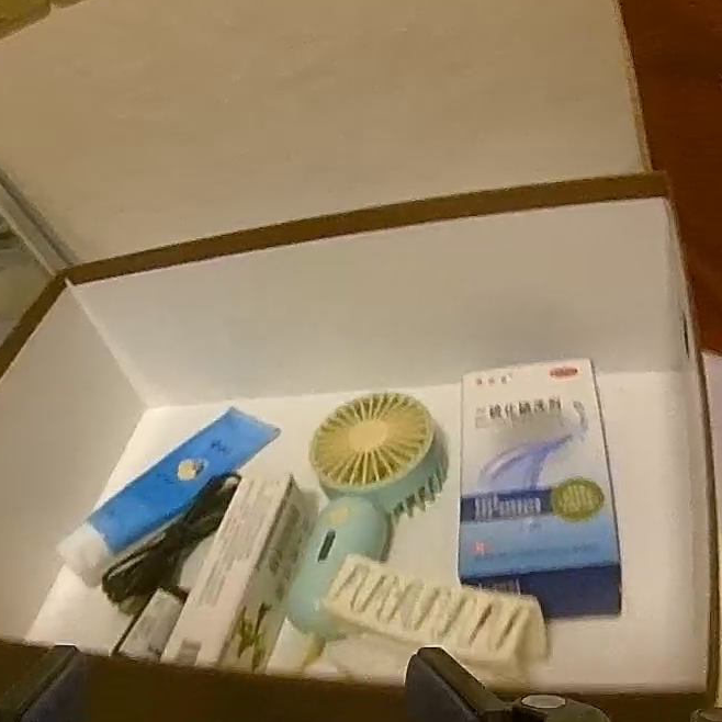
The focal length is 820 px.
Width of the small fan please. In metres, please. Tell me briefly.
The span of the small fan from edge to edge is 0.060 metres.
Q: distance between the blue tube @ 167,487 and the small fan @ 380,448, in metres? Tell me briefly.
The distance separating the blue tube @ 167,487 and the small fan @ 380,448 is roughly 0.133 metres.
How far does the camera sit from the small fan, in metres? Tell me briefly.
The distance between the lens and the small fan is 0.382 metres.
For this image, determine the depth of the blue tube. In metres, please. Tell me briefly.
The blue tube has a depth from the camera of 0.458 metres.
